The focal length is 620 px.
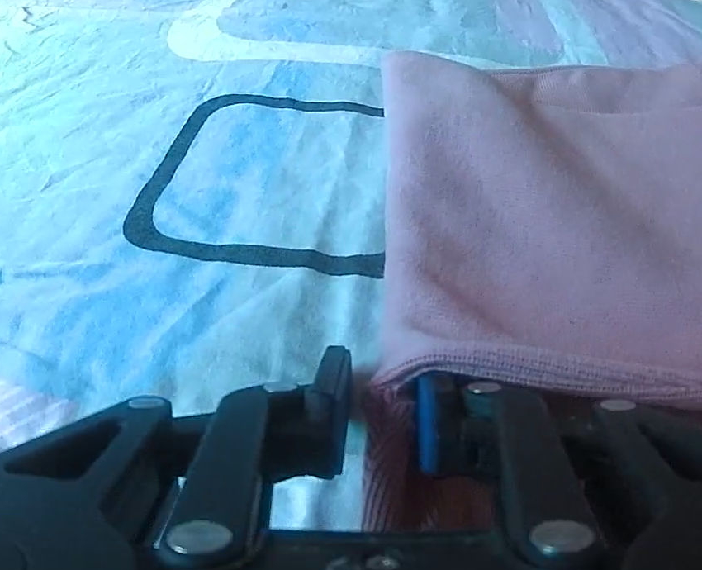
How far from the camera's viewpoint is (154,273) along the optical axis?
0.197 m

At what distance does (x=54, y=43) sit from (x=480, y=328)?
12.19 inches

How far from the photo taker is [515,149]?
223 millimetres

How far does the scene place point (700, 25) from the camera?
15.05 inches

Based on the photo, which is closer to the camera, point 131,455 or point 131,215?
point 131,455

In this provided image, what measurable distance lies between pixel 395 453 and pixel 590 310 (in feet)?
0.252

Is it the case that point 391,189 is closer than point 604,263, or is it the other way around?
point 604,263

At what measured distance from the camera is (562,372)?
0.136 m

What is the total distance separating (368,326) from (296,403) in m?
0.078

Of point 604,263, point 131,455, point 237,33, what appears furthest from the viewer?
point 237,33

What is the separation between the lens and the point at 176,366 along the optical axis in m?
0.171

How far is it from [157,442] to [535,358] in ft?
0.285

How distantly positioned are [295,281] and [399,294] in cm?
4.0

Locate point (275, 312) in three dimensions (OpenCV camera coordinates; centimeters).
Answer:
(-2.3, 0.9, 18.8)

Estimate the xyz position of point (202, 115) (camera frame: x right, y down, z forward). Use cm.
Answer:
(-6.9, -7.6, 26.8)

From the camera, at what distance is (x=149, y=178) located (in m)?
0.234

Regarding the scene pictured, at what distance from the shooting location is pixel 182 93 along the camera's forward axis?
28.2 cm

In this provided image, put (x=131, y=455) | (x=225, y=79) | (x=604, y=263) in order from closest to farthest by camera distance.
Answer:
(x=131, y=455) → (x=604, y=263) → (x=225, y=79)

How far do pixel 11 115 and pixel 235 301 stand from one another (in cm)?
17.7

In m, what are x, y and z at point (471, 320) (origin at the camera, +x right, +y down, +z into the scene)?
(0.033, 0.010, 0.167)

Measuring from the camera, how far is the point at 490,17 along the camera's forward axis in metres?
0.360

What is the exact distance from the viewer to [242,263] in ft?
0.664

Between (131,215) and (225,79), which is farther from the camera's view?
(225,79)
